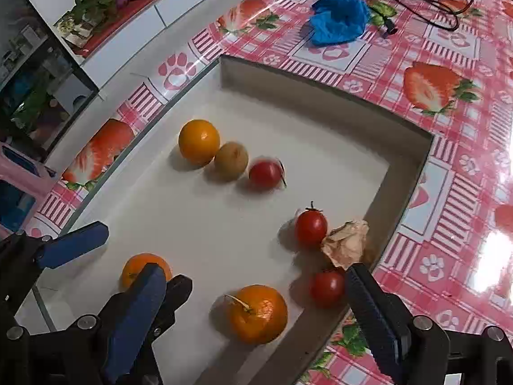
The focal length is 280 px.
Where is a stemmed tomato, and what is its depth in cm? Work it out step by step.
Location: (311, 227)
Endpoints: (297, 242), (323, 214)
Apparent size = √((323 − 297)² + (242 − 214)²) = 38 px
Actual size ≈ 2.4 cm
Distance from the camera = focal length × actual size / apparent size = 280 × 2.4 / 38 = 17.7 cm
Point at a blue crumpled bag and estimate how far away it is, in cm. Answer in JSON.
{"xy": [337, 16], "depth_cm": 27.8}
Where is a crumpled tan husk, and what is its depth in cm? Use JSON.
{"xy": [346, 238], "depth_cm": 15.2}
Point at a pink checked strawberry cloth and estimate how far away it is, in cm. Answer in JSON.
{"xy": [489, 200], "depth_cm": 15.8}
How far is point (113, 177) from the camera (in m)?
0.216
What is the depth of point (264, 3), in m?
0.308
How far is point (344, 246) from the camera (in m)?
0.150
